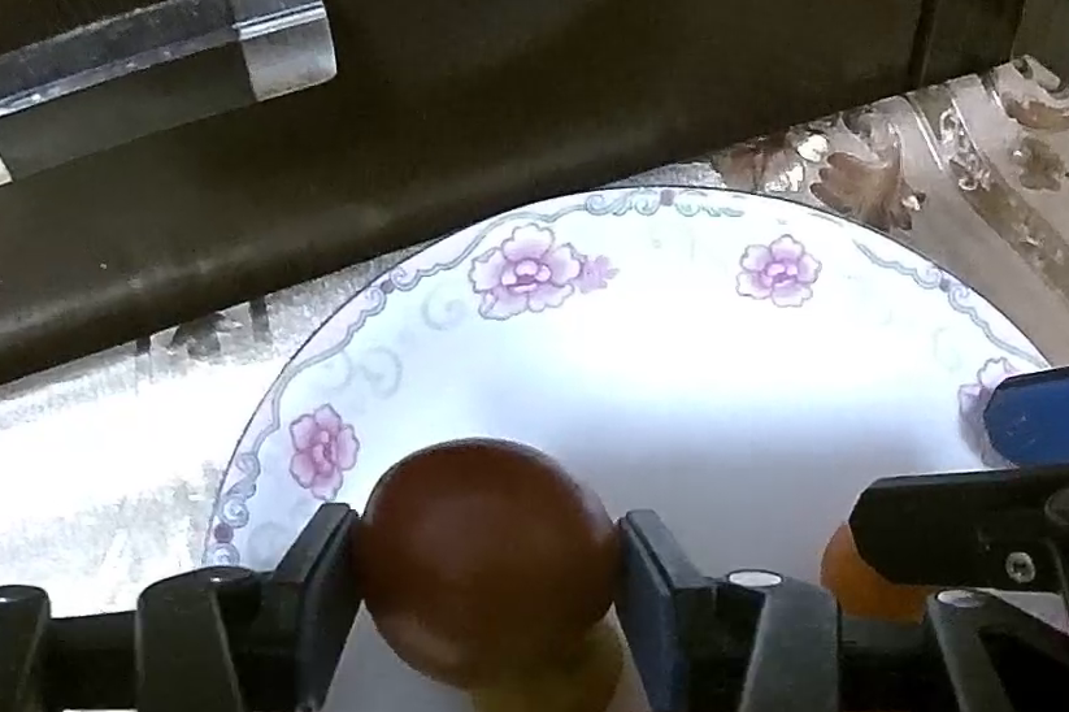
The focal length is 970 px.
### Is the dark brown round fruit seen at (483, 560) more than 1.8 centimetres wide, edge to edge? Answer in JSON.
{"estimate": true}

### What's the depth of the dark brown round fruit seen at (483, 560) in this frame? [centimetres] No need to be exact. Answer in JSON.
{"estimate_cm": 13}

